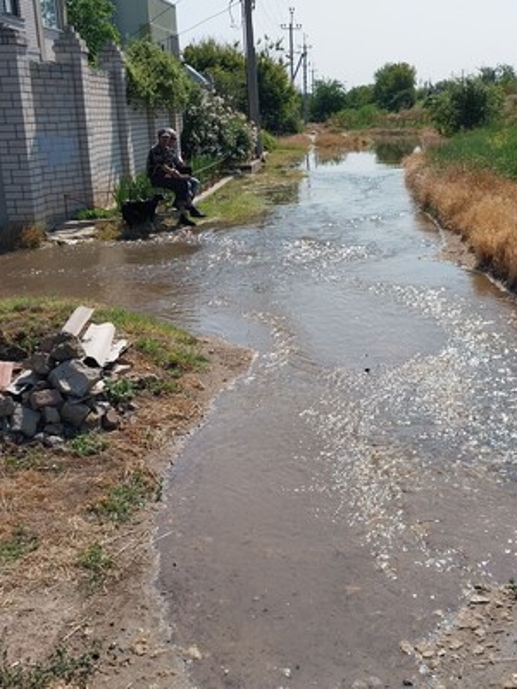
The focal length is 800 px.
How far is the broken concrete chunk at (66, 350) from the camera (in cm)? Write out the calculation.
Edges: (49, 351), (82, 351)
True size ≈ 22.5 cm
Size in pixels = 82 − 49 = 33 px
Distance = focal length × true size / size in pixels = 800 × 22.5 / 33 = 545.5 cm
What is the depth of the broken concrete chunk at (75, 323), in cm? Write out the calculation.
Edges: (85, 305), (68, 336)
True size ≈ 26.9 cm
Size in pixels = √((85 − 68)² + (336 − 305)²) = 35 px
Distance = focal length × true size / size in pixels = 800 × 26.9 / 35 = 614.9 cm
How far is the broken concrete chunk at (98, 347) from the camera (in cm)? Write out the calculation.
Edges: (99, 323), (99, 367)
True size ≈ 33.2 cm
Size in pixels = 367 − 323 = 44 px
Distance = focal length × true size / size in pixels = 800 × 33.2 / 44 = 603.6 cm
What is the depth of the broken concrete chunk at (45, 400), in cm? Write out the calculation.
Edges: (28, 401), (61, 394)
True size ≈ 21.6 cm
Size in pixels = √((61 − 28)² + (401 − 394)²) = 34 px
Distance = focal length × true size / size in pixels = 800 × 21.6 / 34 = 508.2 cm
